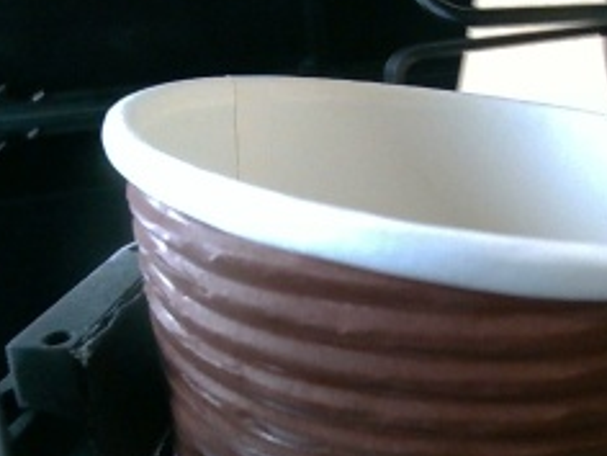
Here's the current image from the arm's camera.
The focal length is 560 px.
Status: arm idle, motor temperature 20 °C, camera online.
Question: Along the viewing direction, how far away is the cup at <459, 343>? Round it.
Answer: 0.04 meters

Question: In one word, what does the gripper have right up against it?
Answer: Cup

Question: The surface at <201, 410> is how far from the camera? Round it.
Answer: 0.06 meters

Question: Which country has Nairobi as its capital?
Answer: Nairobi is the capital of Kenya.

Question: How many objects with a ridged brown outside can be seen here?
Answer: There is one.

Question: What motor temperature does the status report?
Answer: 20 °C

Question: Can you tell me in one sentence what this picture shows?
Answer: It is a close-up of a brown ribbed paper cup with a white rim and a pale inside, next to a dark grey gripper part against a mostly dark background.

Question: Camera distance of the surface at <335, 63>? Round it.
Answer: 1.41 meters

